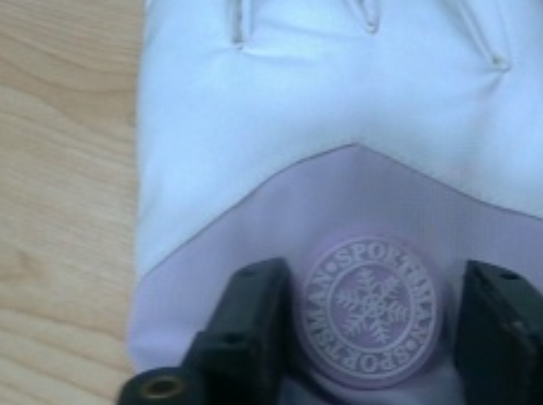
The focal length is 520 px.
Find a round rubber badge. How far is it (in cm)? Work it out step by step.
Pixel: (368, 299)
Opposite edges: (368, 238), (368, 387)
Span in the image = 387 − 238 = 149 px
Physical span ≈ 2.8 cm
Depth = focal length × physical span ÷ span in the image = 520 × 2.8 ÷ 149 = 9.8 cm
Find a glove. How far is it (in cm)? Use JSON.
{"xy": [361, 145], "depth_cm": 10.9}
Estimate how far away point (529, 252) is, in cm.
10.8
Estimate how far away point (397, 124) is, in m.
0.113
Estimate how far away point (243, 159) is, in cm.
10.9
